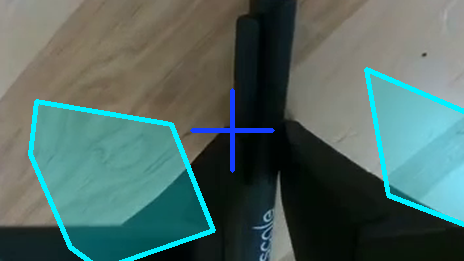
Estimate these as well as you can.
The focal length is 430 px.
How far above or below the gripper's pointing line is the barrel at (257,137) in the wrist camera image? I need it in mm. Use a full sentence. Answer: In the eye-in-hand camera, the up/down gap between the gripper's aim and the barrel at (257,137) is 7 millimetres up.
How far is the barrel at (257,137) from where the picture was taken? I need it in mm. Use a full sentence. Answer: The barrel at (257,137) is at a depth of 97 millimetres.
